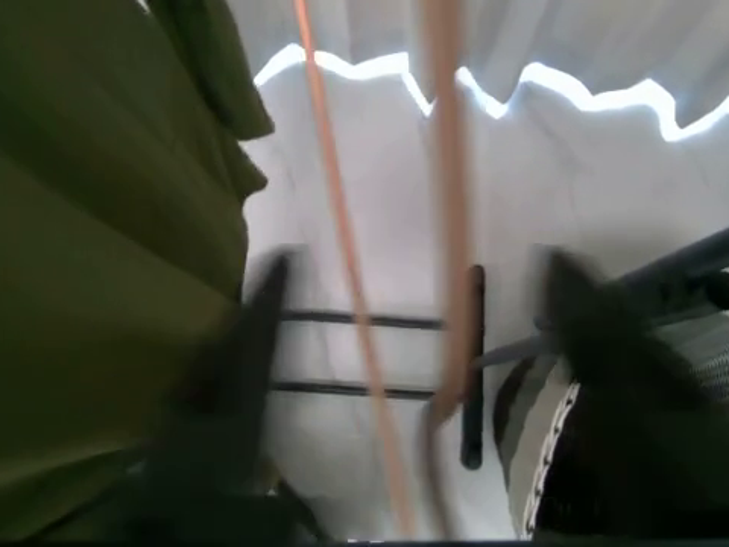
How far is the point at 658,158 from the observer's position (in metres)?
1.11

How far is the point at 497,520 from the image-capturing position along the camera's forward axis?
941 millimetres

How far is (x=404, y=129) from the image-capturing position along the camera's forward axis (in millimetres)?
1118

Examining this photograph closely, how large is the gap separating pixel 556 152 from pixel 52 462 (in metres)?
1.13

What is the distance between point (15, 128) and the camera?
0.737ft

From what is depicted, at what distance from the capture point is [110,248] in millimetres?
291

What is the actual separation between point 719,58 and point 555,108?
334 millimetres

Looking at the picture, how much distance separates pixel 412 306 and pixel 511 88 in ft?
1.84

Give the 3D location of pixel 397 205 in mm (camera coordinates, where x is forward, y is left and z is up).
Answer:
(1087, -73, 150)

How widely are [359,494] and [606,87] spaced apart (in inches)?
41.68

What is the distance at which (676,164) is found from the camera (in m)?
1.11

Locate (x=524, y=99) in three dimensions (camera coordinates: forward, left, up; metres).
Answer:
(1.150, -0.383, 0.415)

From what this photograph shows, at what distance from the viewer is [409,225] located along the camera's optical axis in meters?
1.08

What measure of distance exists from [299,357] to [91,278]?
0.75 m

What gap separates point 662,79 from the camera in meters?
1.07

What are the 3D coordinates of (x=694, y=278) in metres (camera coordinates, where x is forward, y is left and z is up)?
(0.301, -0.210, -0.003)

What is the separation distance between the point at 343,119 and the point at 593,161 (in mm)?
587

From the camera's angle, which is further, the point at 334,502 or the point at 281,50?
the point at 281,50

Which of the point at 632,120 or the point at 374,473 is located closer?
the point at 374,473

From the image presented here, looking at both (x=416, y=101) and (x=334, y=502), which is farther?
(x=416, y=101)

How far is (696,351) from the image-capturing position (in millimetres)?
830
